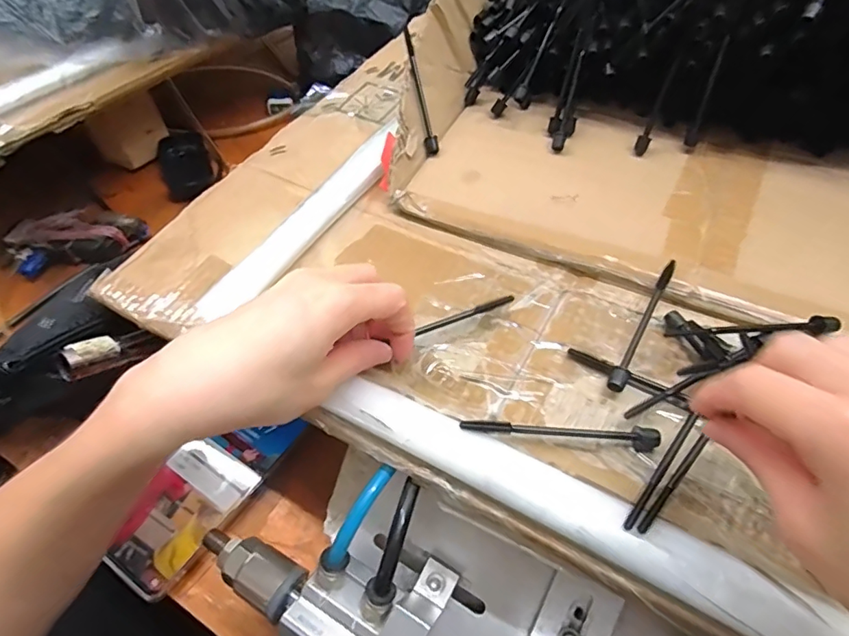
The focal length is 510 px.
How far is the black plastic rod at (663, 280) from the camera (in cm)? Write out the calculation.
Endpoints: (675, 261), (610, 391)
Physical span ≈ 8.4 cm
Span in the image = √((675 − 610)² + (391 − 261)²) = 145 px
Depth = focal length × physical span / span in the image = 510 × 8.4 / 145 = 29.5 cm
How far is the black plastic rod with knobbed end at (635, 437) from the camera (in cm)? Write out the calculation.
Endpoints: (463, 420), (660, 445)
Physical span ≈ 10.1 cm
Span in the image = √((660 − 463)² + (445 − 420)²) = 199 px
Depth = focal length × physical span / span in the image = 510 × 10.1 / 199 = 25.9 cm
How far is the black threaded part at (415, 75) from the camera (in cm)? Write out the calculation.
Endpoints: (406, 25), (431, 156)
Physical span ≈ 10.5 cm
Span in the image = √((431 − 406)² + (156 − 25)²) = 133 px
Depth = focal length × physical span / span in the image = 510 × 10.5 / 133 = 40.3 cm
